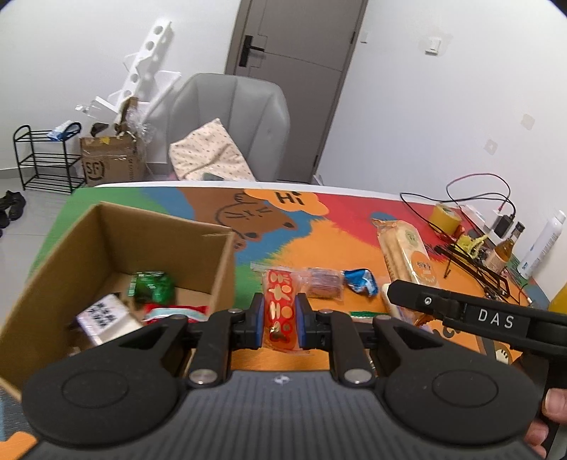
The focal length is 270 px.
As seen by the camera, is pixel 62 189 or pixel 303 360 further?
pixel 62 189

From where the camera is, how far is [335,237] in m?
0.455

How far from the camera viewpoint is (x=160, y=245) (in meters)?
0.252

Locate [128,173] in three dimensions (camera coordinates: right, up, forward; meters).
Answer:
(-0.986, 0.408, 1.469)

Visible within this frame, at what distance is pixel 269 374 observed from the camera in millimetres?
61

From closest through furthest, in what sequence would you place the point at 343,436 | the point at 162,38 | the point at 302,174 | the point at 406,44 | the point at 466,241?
the point at 343,436
the point at 466,241
the point at 406,44
the point at 162,38
the point at 302,174

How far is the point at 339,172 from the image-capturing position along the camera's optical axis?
1.863 metres

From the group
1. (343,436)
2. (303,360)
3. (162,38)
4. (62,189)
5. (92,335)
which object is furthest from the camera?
(62,189)

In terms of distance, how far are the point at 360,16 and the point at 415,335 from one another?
2.193m

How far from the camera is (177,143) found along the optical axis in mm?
874

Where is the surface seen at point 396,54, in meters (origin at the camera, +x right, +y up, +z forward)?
(0.679, 1.075, 1.174)

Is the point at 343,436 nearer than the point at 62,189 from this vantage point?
Yes

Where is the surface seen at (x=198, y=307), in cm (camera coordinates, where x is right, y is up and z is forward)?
(-8.7, -7.5, 26.4)

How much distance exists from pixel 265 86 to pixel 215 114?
0.231m

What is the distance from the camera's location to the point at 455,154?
2.985 feet

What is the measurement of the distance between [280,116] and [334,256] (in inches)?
28.20

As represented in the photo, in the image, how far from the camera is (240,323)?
0.340ft

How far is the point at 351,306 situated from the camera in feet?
1.103

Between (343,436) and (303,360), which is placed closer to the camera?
(343,436)

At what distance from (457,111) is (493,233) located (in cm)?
58.8

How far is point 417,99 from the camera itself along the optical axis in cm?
108.7

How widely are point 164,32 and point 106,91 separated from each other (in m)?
0.566

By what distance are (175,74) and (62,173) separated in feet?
3.860
